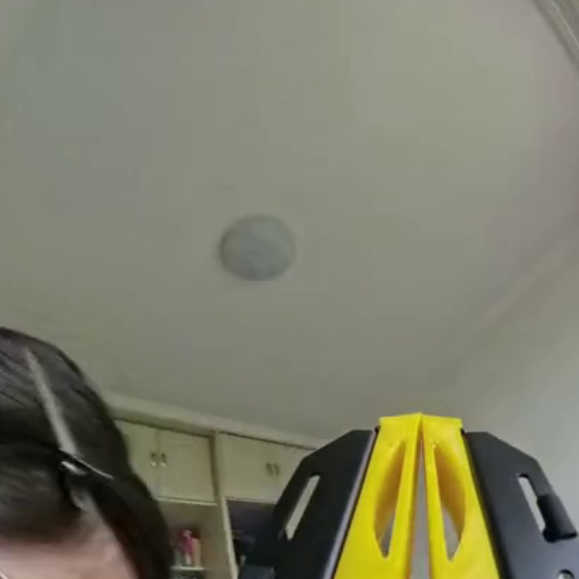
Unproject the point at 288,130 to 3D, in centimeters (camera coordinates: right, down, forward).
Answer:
(-5.2, -113.8, 289.0)

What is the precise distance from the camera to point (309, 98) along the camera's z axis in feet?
9.046

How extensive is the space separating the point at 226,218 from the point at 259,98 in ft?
3.071

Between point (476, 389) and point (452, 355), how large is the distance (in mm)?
597

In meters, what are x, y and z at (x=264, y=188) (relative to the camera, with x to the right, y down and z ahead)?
(-0.205, -0.767, 3.132)

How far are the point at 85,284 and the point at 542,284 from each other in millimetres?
4361

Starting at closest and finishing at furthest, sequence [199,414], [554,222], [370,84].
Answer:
1. [370,84]
2. [554,222]
3. [199,414]

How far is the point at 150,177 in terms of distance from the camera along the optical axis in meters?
2.979

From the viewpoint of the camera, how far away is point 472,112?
282.1cm

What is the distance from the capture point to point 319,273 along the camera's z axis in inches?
142.72

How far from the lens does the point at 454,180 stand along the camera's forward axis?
3.161 m

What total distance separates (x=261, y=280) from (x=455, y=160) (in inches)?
74.23

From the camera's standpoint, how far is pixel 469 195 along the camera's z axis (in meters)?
3.239

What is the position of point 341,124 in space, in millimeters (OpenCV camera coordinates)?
(308, -1205, 2888)

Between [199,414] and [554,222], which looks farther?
[199,414]

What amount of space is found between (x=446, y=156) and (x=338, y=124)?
896 mm

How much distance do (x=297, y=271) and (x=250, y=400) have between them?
1706 mm

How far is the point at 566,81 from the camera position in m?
2.617

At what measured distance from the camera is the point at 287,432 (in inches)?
188.18

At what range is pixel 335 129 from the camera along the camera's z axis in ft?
9.510

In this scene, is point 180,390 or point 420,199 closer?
point 420,199

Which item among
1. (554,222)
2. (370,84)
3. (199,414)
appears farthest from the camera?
(199,414)
